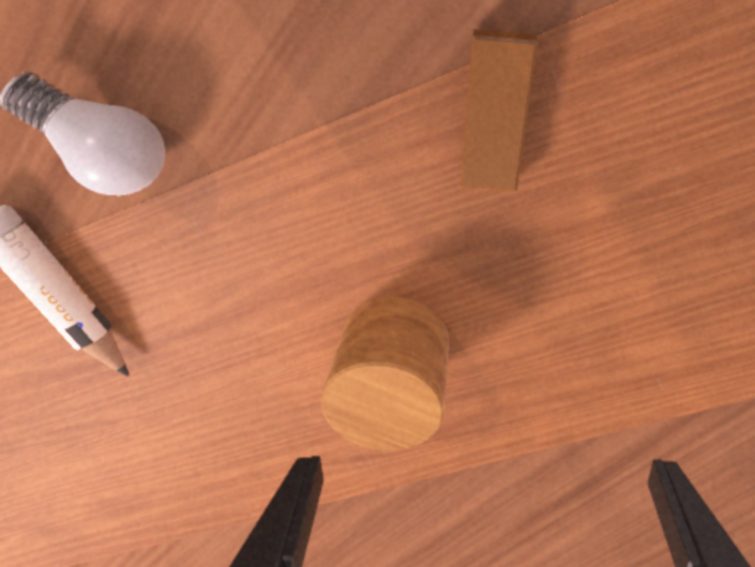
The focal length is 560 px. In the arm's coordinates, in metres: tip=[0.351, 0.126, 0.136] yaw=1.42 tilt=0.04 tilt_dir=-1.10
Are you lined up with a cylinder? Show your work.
Cylinder: at (388, 375)
Where the gripper would land: (484, 210)
Offset right in the image ≈ -0.037 m
Offset up in the image ≈ -0.051 m
Image right, in the arm's axes = (cos(yaw), sin(yaw)) = (cos(1.42), sin(1.42)) = (0.150, 0.989)
Image up, in the arm's axes = (-sin(yaw), cos(yaw)) = (-0.989, 0.150)
Move = offset right × image right + offset up × image up = -0.037 × (0.150, 0.989) + (-0.051) × (-0.989, 0.150) = (0.045, -0.044) m
Goal = tip + move = (0.351, 0.126) + (0.045, -0.044) = (0.396, 0.082) m
Length of the move = √(0.045² + (-0.044)²) = 0.063 m
Lined up (within 0.02 m)? 0.063 ≥ 0.02, so no
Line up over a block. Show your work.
Block: at (498, 109)
Where the gripper would land: (484, 210)
Offset right in the image ≈ 0.003 m
Offset up in the image ≈ 0.048 m
Image right, in the arm's axes = (cos(yaw), sin(yaw)) = (cos(1.42), sin(1.42)) = (0.150, 0.989)
Image up, in the arm's axes = (-sin(yaw), cos(yaw)) = (-0.989, 0.150)
Move = offset right × image right + offset up × image up = 0.003 × (0.150, 0.989) + 0.048 × (-0.989, 0.150) = (-0.047, 0.010) m
Goal = tip + move = (0.351, 0.126) + (-0.047, 0.010) = (0.304, 0.136) m
Length of the move = √((-0.047)² + 0.010²) = 0.048 m
Lined up before the move (within 0.02 m)? 0.048 ≥ 0.02, so no
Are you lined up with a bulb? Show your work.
Bulb: at (89, 135)
Where the gripper would land: (484, 210)
Offset right in the image ≈ -0.138 m
Offset up in the image ≈ 0.041 m
Image right, in the arm's axes = (cos(yaw), sin(yaw)) = (cos(1.42), sin(1.42)) = (0.150, 0.989)
Image up, in the arm's axes = (-sin(yaw), cos(yaw)) = (-0.989, 0.150)
Move = offset right × image right + offset up × image up = -0.138 × (0.150, 0.989) + 0.041 × (-0.989, 0.150) = (-0.061, -0.130) m
Goal = tip + move = (0.351, 0.126) + (-0.061, -0.130) = (0.290, -0.004) m
Length of the move = √((-0.061)² + (-0.130)²) = 0.144 m
Lined up (within 0.02 m)? 0.144 ≥ 0.02, so no
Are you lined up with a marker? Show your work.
Marker: at (50, 287)
Where the gripper would land: (484, 210)
Offset right in the image ≈ -0.189 m
Offset up in the image ≈ -0.036 m
Image right, in the arm's axes = (cos(yaw), sin(yaw)) = (cos(1.42), sin(1.42)) = (0.150, 0.989)
Image up, in the arm's axes = (-sin(yaw), cos(yaw)) = (-0.989, 0.150)
Move = offset right × image right + offset up × image up = -0.189 × (0.150, 0.989) + (-0.036) × (-0.989, 0.150) = (0.007, -0.192) m
Goal = tip + move = (0.351, 0.126) + (0.007, -0.192) = (0.358, -0.066) m
Length of the move = √(0.007² + (-0.192)²) = 0.192 m
Lined up (within 0.02 m)? 0.192 ≥ 0.02, so no
